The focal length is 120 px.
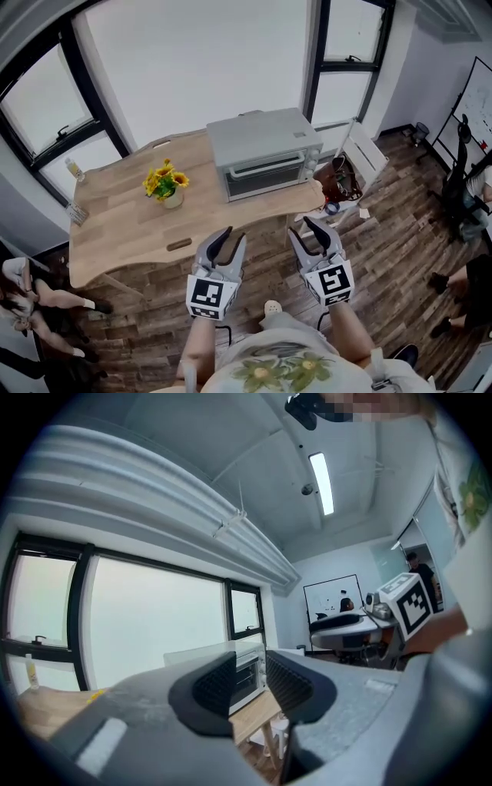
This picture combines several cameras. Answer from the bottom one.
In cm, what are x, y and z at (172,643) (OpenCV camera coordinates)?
(-78.7, 53.1, 102.4)

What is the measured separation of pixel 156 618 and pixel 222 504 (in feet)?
3.93

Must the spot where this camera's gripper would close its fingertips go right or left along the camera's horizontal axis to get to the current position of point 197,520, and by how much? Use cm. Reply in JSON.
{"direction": "left", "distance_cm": 44.6}

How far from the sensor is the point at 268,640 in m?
2.18

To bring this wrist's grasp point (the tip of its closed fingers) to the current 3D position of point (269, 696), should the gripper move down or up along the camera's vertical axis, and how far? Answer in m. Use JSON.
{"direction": "down", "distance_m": 0.469}

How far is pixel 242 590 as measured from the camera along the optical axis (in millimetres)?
2057

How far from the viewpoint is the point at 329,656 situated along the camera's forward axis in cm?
202.0

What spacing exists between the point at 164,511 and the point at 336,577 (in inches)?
123.42

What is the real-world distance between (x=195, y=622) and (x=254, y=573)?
47.27 inches

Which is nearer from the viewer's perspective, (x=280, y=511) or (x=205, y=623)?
(x=205, y=623)

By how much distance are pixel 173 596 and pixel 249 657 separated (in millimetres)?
1106

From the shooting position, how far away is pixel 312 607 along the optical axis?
234.9 centimetres

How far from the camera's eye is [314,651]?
92.63 inches

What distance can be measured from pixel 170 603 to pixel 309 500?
2892 mm

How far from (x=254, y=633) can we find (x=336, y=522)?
136.05 inches

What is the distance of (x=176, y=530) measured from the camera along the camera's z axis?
943 mm

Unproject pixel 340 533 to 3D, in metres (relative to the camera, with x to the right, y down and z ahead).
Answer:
(2.333, -1.510, 2.270)

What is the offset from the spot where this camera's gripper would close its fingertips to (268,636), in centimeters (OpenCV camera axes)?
(38.1, 82.5, 209.5)

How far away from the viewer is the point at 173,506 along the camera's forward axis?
67.2 cm

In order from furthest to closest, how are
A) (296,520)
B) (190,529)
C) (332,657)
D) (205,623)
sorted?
(296,520) > (332,657) > (205,623) > (190,529)

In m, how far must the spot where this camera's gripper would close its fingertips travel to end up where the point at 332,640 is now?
0.12

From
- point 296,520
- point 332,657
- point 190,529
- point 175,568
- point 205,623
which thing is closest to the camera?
point 190,529

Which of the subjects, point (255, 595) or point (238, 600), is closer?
point (238, 600)

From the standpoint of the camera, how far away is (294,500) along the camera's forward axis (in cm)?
183.4

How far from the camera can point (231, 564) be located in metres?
1.53

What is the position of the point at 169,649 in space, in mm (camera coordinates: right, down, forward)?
(-805, 577, 983)

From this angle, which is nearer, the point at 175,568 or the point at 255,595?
the point at 175,568
